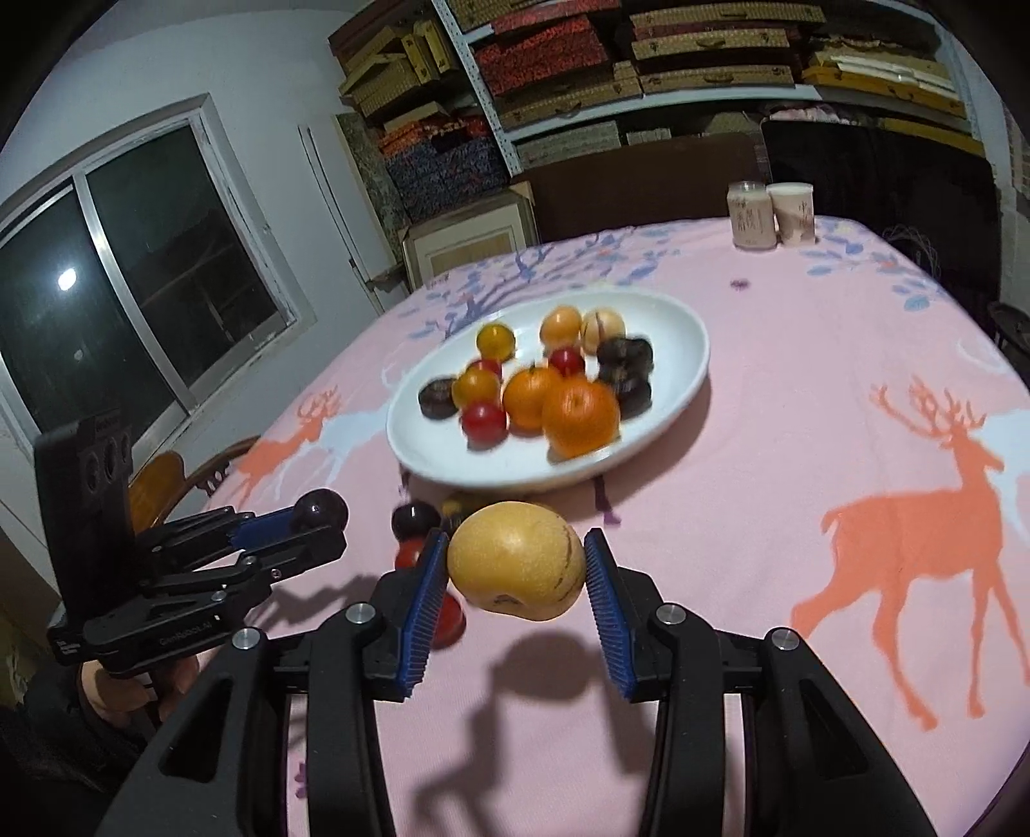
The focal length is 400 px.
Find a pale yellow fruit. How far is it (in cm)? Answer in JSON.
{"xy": [516, 559], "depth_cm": 10.4}
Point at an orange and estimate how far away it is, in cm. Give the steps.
Location: (580, 411)
Opposite edges: (543, 428), (616, 399)
Span in pixels = √((616 − 543)² + (428 − 399)²) = 79 px
True span ≈ 4.6 cm
Depth = focal length × true span ÷ span in pixels = 400 × 4.6 ÷ 79 = 23.3 cm
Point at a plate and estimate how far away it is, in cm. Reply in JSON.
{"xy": [430, 449], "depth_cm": 29.7}
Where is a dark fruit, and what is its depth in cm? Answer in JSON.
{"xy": [434, 396], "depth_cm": 32.2}
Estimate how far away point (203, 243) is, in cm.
98.2
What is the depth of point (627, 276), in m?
0.469
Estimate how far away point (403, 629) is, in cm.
7.7
